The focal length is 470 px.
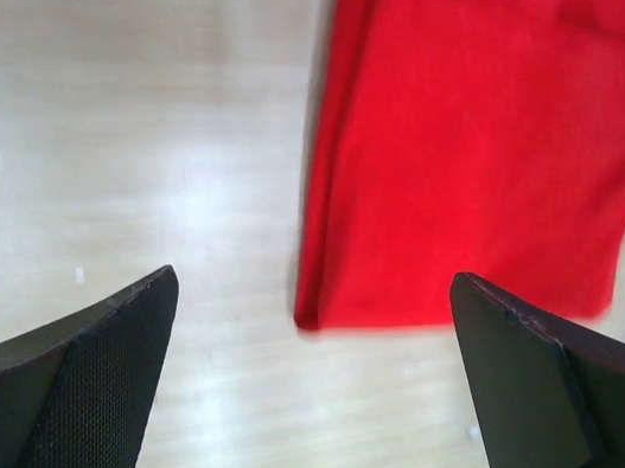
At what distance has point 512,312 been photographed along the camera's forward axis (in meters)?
0.10

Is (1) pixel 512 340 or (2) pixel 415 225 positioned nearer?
(1) pixel 512 340

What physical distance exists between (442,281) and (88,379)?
250 mm

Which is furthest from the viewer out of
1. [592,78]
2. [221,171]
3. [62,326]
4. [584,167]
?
[584,167]

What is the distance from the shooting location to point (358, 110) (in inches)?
9.42

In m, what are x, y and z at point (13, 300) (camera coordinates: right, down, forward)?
(-0.159, 0.035, 0.253)

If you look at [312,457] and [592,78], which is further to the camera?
[312,457]

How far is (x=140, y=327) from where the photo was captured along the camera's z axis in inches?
4.60

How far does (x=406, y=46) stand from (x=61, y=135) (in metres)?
0.17

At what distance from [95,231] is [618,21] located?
32.6 cm

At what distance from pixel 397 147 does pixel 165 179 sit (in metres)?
0.13

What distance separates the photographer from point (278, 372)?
1.096 ft

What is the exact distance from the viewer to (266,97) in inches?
9.43

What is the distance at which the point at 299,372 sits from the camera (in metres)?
0.34

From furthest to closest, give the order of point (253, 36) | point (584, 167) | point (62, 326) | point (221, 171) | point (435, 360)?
point (435, 360) > point (584, 167) > point (221, 171) > point (253, 36) > point (62, 326)

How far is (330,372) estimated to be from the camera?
13.75 inches

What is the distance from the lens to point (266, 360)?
325 mm

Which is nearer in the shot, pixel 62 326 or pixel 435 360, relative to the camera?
pixel 62 326

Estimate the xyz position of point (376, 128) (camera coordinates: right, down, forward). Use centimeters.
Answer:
(3.4, -5.7, 24.7)

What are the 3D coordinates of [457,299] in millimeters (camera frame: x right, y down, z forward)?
(44, 20, 140)

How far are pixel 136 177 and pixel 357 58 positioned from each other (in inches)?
5.01

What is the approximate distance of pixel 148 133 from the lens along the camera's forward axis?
0.23 metres

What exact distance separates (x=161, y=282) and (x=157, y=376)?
25 mm
